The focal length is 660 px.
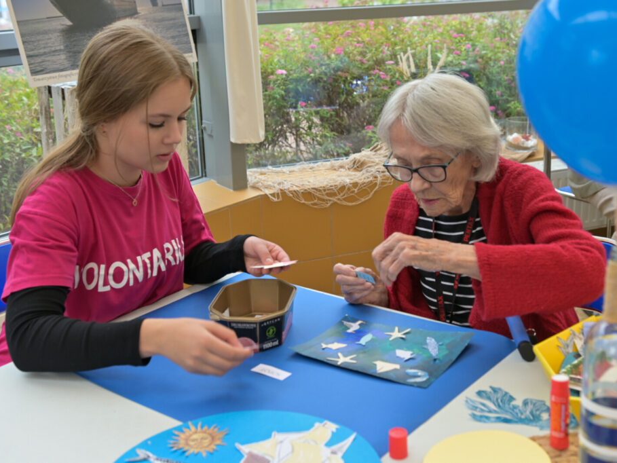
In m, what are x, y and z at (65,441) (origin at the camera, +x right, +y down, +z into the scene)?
(-0.40, 0.35, 1.10)

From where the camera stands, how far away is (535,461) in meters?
0.96

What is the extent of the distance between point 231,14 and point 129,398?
2181 mm

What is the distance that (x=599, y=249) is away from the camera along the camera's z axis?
1377 millimetres

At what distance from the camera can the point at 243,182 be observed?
3.29 metres

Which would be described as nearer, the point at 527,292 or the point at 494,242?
the point at 527,292

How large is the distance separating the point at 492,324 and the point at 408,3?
2.60 metres

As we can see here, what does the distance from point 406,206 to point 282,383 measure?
740 mm

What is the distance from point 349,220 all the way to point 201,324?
2288 mm

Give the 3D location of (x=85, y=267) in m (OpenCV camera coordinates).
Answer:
(-0.52, 0.08, 1.53)

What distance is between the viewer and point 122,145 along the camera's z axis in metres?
1.55

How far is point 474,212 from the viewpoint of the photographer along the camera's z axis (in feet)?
5.55

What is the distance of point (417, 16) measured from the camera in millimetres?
3742

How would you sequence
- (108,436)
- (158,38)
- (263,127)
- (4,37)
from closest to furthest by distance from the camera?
(108,436)
(158,38)
(4,37)
(263,127)

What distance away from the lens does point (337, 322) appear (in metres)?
1.55

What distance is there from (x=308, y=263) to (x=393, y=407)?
226 cm

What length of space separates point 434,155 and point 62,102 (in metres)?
1.58

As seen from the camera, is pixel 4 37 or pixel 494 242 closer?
pixel 494 242

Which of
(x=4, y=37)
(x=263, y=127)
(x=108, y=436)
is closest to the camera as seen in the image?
(x=108, y=436)

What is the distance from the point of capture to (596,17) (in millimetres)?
864

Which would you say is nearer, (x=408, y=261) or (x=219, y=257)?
(x=408, y=261)

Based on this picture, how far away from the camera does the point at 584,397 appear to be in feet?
2.32

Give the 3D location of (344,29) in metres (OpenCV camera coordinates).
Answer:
(0.20, -1.10, 3.58)
